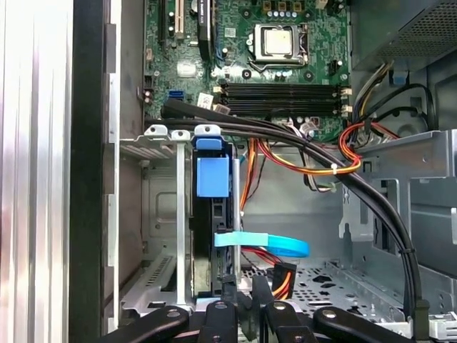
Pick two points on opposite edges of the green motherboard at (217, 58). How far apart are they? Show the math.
Physical span ≈ 24.6 cm
Endpoints: (144, 58), (348, 58)
Apparent span = 348 - 144 = 204 px
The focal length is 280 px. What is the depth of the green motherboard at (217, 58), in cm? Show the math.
Distance = focal length × physical span / apparent span = 280 × 24.6 / 204 = 33.8 cm
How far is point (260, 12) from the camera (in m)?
0.339
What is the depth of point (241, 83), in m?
0.327
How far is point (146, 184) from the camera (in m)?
0.335
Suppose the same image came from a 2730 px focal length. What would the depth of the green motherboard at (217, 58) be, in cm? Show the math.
Distance = focal length × physical span / apparent span = 2730 × 24.6 / 204 = 329.2 cm
